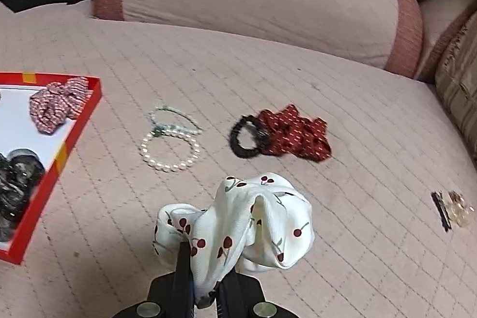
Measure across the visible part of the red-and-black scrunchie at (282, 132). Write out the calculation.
Physical span ≈ 12.0 cm
Edges: (231, 129), (326, 134)
Span in the image = √((326 - 231)² + (134 - 129)²) = 95 px
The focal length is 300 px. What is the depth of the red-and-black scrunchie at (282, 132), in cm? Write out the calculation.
Depth = focal length × physical span / span in the image = 300 × 12.0 / 95 = 37.9 cm
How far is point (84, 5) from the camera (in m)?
0.62
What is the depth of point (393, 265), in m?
0.26
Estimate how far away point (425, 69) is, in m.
0.55
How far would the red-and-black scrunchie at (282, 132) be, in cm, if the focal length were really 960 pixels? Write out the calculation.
Depth = focal length × physical span / span in the image = 960 × 12.0 / 95 = 121.3 cm
